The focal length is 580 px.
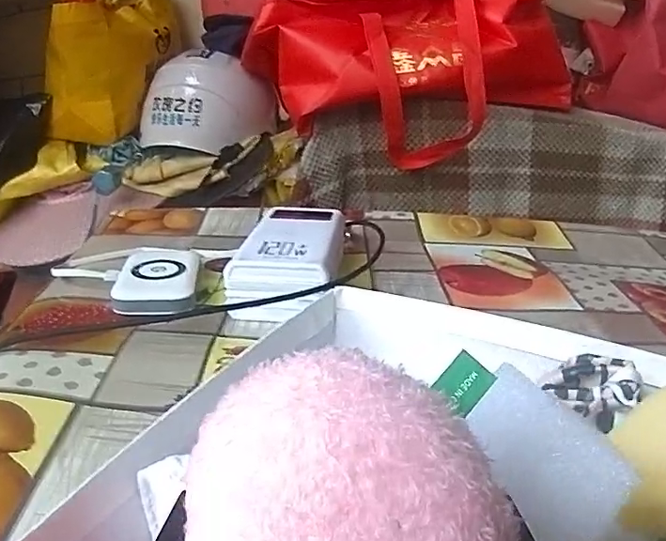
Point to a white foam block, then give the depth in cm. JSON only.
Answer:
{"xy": [548, 445], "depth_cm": 14.0}

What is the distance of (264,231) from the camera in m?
0.43

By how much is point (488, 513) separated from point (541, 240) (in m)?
0.51

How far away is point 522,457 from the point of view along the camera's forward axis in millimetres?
140

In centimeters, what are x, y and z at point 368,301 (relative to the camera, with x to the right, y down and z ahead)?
(1.9, 1.7, 31.0)

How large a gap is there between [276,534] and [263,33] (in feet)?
2.33

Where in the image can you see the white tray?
[247, 370]

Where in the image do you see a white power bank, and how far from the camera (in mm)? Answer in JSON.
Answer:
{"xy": [285, 253], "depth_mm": 386}

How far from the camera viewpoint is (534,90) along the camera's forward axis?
2.325 ft

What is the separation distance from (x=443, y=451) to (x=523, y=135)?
68.3 centimetres

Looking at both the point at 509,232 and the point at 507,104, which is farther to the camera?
the point at 507,104

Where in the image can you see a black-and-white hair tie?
(595, 389)

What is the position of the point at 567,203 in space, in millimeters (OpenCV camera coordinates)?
(310, -98, 727)

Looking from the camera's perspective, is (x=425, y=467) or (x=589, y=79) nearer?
(x=425, y=467)

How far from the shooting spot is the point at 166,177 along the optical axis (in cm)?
77.7

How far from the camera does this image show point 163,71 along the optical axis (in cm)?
81.3

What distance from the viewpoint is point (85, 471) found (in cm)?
22.4

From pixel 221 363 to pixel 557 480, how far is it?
0.22m

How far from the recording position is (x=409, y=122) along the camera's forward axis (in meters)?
0.70

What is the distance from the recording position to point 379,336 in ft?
1.01

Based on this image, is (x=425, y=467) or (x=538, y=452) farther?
(x=538, y=452)

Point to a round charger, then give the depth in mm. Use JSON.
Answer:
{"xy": [158, 276], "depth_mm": 400}
